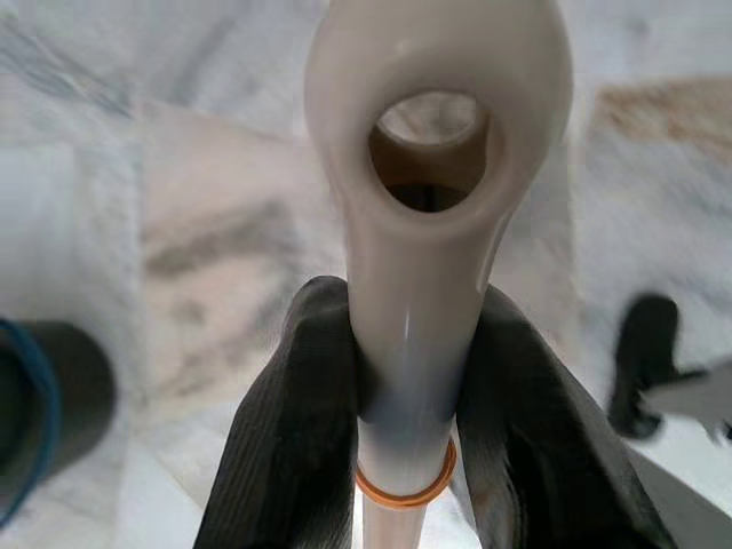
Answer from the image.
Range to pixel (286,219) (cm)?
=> about 66.7 centimetres
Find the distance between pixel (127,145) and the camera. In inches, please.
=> about 27.5 inches
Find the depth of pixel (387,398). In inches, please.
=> about 3.2 inches
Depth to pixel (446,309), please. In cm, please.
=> about 6.7 centimetres
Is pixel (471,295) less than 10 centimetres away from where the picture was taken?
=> yes
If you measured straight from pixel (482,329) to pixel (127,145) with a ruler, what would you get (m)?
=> about 0.762 metres
